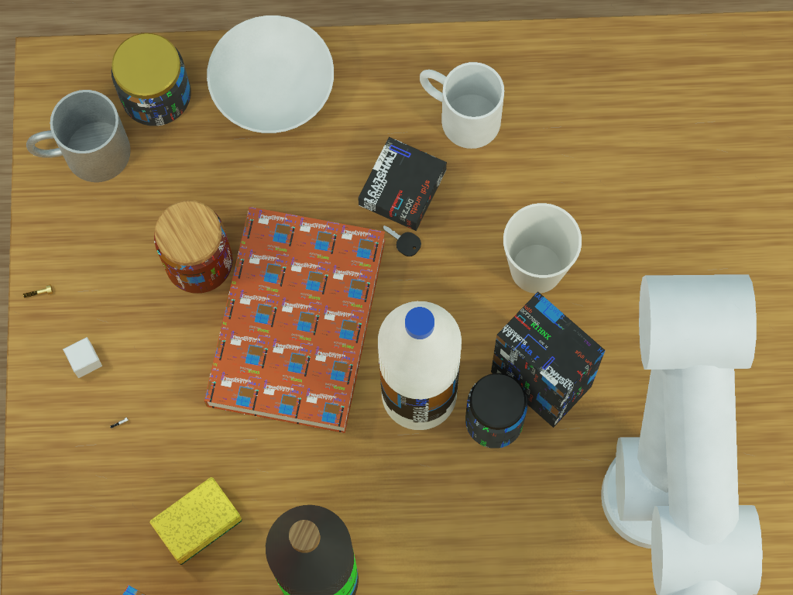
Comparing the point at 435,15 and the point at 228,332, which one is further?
the point at 435,15

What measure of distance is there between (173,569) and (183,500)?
0.269 feet

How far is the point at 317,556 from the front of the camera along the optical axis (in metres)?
1.858

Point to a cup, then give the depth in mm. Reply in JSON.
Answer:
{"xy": [540, 245], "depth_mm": 2235}

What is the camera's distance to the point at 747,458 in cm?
216.4

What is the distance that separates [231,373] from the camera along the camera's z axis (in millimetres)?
2167

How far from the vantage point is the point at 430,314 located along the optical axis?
6.210 ft

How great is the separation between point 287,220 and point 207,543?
39.1 cm

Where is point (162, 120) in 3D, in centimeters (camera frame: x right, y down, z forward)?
(-28.3, -21.4, 226.8)

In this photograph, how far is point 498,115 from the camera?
2.214 meters

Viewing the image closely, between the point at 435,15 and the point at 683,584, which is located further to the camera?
the point at 435,15

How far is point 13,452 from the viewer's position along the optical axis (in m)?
2.175

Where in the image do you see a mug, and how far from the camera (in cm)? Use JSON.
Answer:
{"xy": [468, 103], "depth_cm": 228.8}

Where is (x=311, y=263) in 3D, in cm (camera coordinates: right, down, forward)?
(-10.0, -4.0, 220.4)

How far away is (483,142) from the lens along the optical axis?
2266mm

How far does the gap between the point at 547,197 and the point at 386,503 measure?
1.378 ft

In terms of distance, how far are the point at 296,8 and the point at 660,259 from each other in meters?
1.180

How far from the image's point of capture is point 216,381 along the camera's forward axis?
2.165 metres

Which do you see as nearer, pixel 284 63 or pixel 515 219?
pixel 515 219
